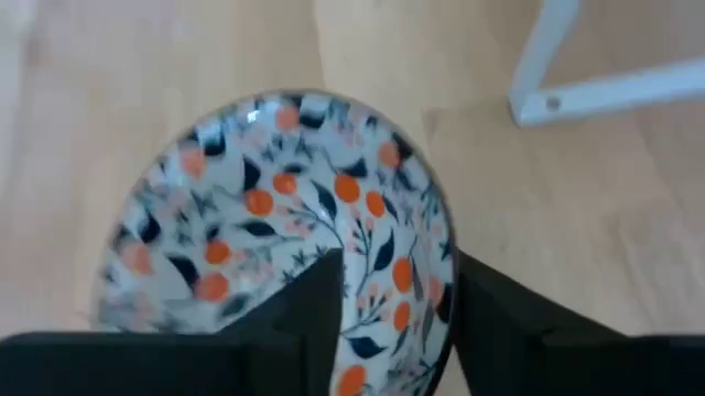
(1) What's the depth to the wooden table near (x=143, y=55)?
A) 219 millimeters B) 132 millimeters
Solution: A
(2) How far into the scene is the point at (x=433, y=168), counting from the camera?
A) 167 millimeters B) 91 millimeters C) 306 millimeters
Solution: A
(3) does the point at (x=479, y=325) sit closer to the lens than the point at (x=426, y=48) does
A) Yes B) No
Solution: A
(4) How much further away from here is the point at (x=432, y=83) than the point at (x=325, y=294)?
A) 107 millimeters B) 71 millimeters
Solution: A
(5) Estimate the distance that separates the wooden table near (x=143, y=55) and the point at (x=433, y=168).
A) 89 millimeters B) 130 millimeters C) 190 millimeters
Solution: C
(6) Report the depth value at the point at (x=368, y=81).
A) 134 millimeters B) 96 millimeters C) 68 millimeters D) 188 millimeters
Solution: D
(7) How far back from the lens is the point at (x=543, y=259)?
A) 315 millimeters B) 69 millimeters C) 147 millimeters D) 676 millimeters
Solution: C
